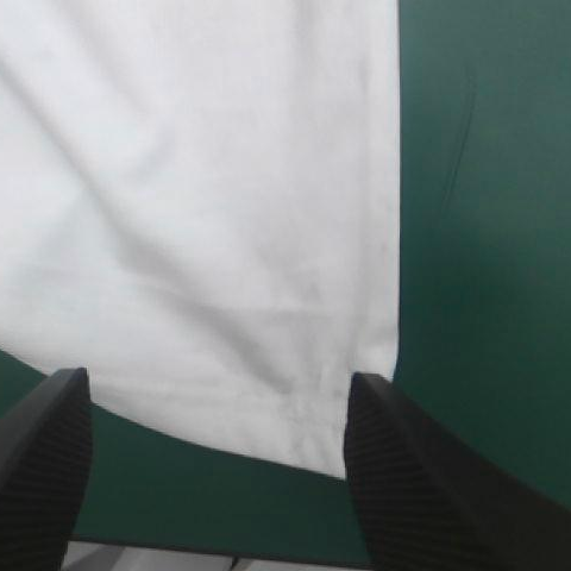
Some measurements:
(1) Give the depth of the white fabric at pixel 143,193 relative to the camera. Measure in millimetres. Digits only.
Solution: 195
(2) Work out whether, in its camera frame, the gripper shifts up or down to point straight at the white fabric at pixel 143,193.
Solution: up
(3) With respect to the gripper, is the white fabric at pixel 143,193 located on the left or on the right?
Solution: left
